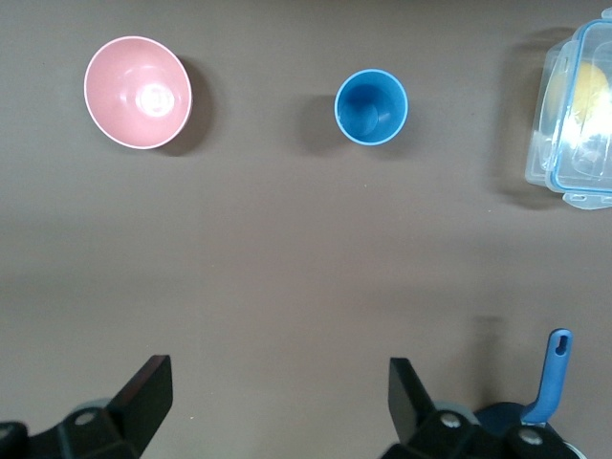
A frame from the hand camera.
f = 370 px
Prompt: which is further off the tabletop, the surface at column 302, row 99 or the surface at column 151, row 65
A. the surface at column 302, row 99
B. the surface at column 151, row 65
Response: B

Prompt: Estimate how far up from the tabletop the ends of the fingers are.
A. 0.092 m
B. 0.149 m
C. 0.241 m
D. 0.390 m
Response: D

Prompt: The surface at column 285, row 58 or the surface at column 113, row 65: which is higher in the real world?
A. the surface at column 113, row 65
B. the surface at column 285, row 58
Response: A

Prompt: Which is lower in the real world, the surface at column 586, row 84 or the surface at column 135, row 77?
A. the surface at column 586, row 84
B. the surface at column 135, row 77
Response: B

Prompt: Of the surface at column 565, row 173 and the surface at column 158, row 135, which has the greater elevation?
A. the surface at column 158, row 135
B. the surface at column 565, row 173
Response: B

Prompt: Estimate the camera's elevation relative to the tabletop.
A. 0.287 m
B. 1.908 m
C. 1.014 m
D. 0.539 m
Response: D

